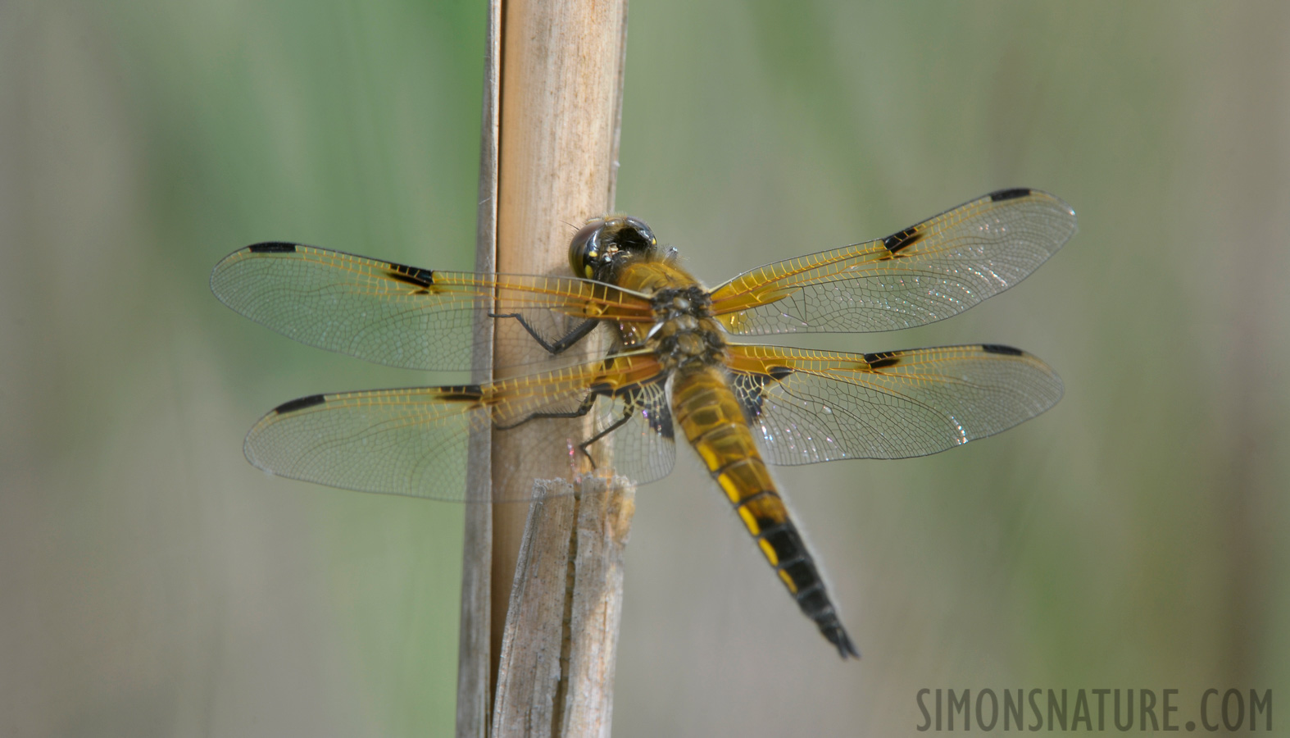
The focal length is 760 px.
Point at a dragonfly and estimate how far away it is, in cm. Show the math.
Pixel: (656, 362)
Edge pixels: (249, 434), (1042, 362)
Size in the image = √((1042 - 249)² + (434 - 362)²) = 796 px
Real size ≈ 6.7 cm
Depth = focal length · real size / size in the image = 760 · 6.7 / 796 = 6.4 cm
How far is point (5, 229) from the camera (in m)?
0.05
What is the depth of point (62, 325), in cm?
5.6
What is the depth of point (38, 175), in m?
0.05
